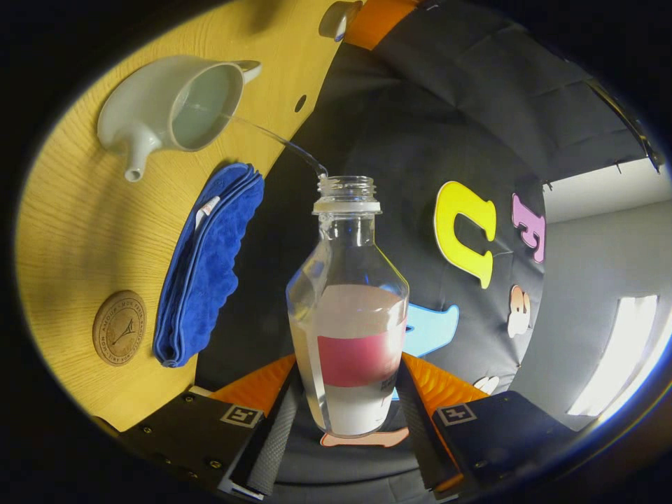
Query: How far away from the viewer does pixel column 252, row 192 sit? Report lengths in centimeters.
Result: 33.3 cm
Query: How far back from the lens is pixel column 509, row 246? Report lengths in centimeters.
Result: 69.5 cm
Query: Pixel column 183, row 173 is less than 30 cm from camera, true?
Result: Yes
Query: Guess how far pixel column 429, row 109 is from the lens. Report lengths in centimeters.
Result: 63.8 cm
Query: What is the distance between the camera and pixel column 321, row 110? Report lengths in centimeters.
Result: 60.4 cm
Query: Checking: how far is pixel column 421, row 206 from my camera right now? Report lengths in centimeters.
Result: 59.8 cm
